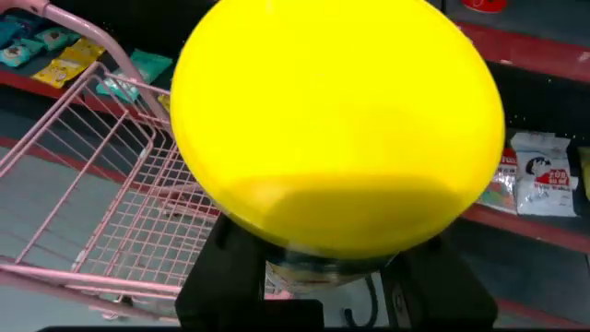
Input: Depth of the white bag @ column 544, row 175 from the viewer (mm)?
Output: 744 millimetres.
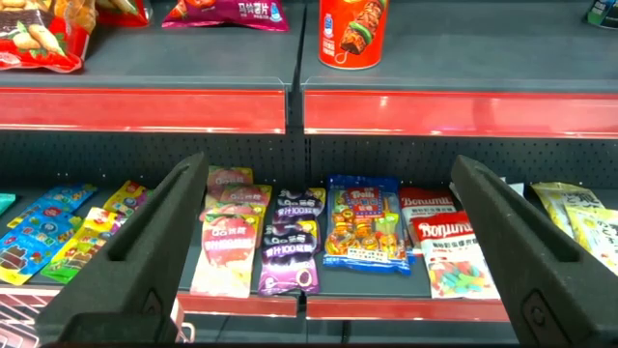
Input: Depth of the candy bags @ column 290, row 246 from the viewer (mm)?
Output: 618 millimetres.
